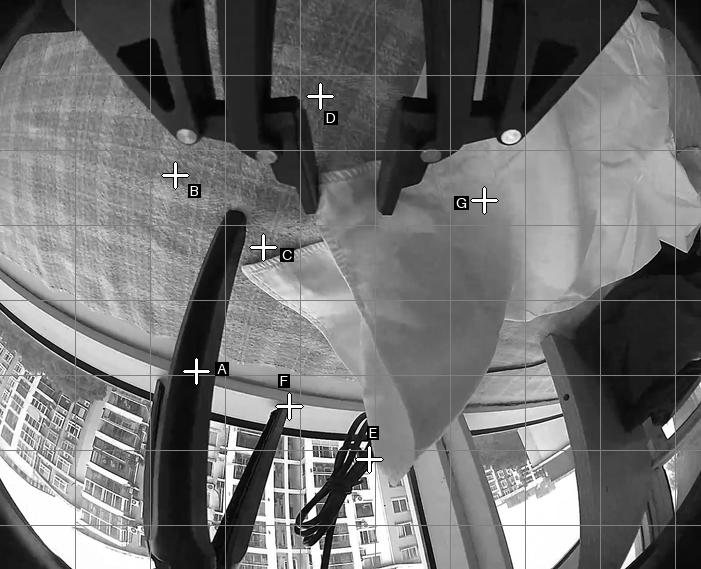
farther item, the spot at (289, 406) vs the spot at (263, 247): spot at (289, 406)
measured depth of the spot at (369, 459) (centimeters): 10.6
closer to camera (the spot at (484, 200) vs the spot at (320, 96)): spot at (320, 96)
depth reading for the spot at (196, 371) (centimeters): 8.1
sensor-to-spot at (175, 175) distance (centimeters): 10.9
